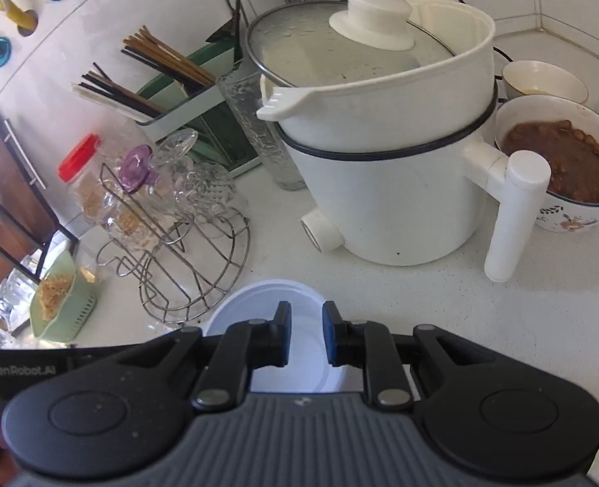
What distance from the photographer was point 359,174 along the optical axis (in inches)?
6.89

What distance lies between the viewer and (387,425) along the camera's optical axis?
4.7 cm

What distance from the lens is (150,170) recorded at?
285mm

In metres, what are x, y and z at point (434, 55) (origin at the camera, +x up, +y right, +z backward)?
(0.124, 0.090, -0.161)

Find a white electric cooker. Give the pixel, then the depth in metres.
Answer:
[387, 152], 0.155 metres

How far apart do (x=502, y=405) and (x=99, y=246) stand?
608 mm

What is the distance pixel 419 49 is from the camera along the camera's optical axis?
15.9 cm

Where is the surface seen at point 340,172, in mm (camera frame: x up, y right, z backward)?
(43, 25, -180)

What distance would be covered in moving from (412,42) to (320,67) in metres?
0.073

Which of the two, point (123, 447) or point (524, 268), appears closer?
point (123, 447)

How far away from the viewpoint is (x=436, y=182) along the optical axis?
0.170 metres

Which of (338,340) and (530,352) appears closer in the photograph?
(338,340)

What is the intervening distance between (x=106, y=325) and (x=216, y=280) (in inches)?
7.95

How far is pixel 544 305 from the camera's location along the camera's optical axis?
0.186 metres

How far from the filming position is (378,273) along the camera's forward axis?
0.866ft

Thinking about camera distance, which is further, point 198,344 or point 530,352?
point 530,352

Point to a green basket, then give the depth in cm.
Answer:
(60, 300), 32.3 cm

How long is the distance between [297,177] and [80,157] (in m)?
0.325

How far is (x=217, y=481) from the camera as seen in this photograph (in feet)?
0.113
